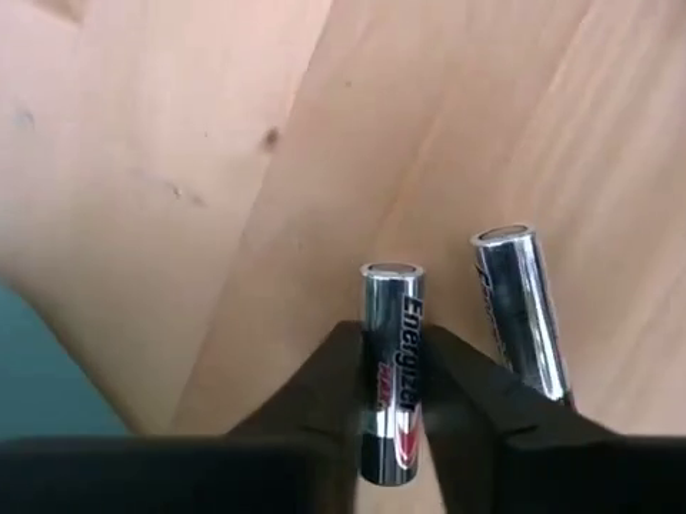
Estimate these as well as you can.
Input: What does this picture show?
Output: A dark gripper is around an Energizer battery above a light wooden surface, with another battery to the right and part of a teal object at the left edge.
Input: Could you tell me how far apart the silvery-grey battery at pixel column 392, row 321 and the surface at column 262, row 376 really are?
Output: The distance separating the silvery-grey battery at pixel column 392, row 321 and the surface at column 262, row 376 is roughly 1.4 inches.
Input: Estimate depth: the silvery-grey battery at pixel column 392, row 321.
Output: The distance between the camera and the silvery-grey battery at pixel column 392, row 321 comes out to 3.6 inches.
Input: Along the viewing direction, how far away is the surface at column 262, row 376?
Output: The z-distance from the camera to the surface at column 262, row 376 is 4.2 inches.
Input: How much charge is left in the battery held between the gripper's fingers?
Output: Can't tell from the photo.
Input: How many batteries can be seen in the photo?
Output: There are two batteries in view.
